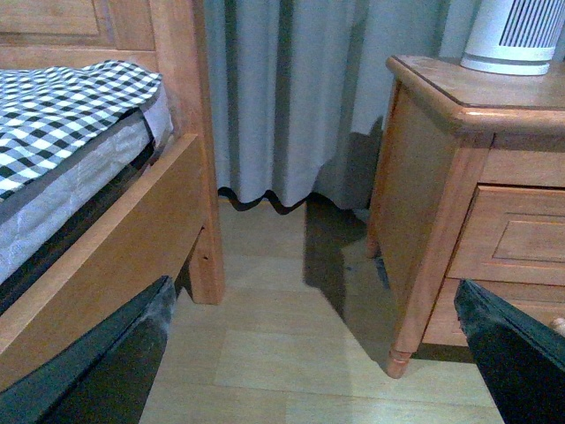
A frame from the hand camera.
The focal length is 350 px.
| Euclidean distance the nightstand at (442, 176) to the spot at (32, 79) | 0.511 m |
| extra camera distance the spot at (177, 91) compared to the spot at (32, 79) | 0.081 m |
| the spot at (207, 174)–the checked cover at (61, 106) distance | 0.254 m |
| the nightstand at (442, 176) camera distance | 0.430 m |
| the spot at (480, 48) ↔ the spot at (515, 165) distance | 0.270 m |
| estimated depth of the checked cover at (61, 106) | 0.340 m |
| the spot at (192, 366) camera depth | 0.638 m |
